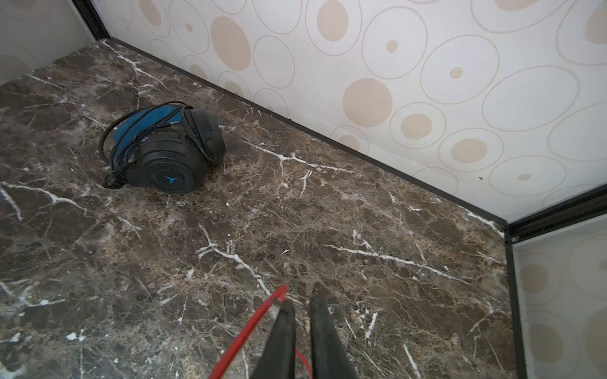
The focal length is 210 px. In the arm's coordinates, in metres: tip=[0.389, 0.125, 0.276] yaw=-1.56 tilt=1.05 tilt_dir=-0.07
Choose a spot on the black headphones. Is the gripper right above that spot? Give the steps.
Black headphones: pixel (163, 159)
Where the gripper would land: (274, 327)
Gap right in the image ≈ -0.186 m
Gap up in the image ≈ 0.201 m
Image right, in the arm's axes = (cos(yaw), sin(yaw)) = (cos(-1.56), sin(-1.56)) = (0.011, -1.000)
Image up, in the arm's axes = (-sin(yaw), cos(yaw)) = (1.000, 0.011)
Move = gap right × image right + gap up × image up = -0.186 × (0.011, -1.000) + 0.201 × (1.000, 0.011) = (0.199, 0.188) m
New position = tip + move = (0.389, 0.125) + (0.199, 0.188) = (0.588, 0.313) m
Distance to move = √(0.199² + 0.188²) = 0.274 m
Lined up (within 0.02 m)? 0.274 ≥ 0.02, so no
